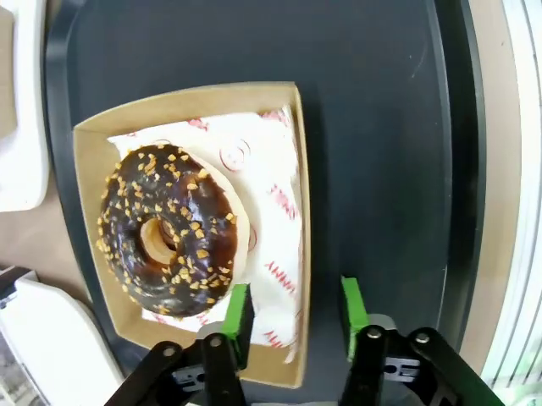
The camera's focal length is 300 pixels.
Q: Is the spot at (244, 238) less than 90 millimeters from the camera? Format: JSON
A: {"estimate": false}
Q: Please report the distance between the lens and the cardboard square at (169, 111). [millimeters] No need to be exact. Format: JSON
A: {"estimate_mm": 143}
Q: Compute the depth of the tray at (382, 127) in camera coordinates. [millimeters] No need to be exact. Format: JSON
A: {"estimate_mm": 139}
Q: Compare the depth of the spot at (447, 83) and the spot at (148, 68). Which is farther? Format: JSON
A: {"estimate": "spot at (148, 68)"}
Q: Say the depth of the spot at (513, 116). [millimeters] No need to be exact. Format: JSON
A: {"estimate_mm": 117}
